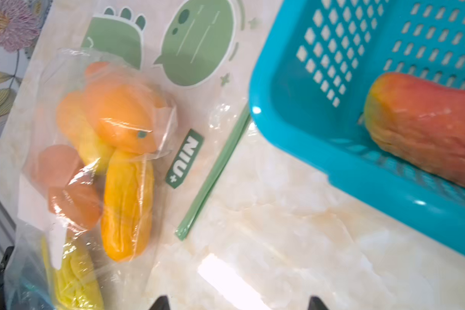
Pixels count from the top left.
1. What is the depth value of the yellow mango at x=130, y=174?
26.1 centimeters
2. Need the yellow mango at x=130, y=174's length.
10.3 centimeters
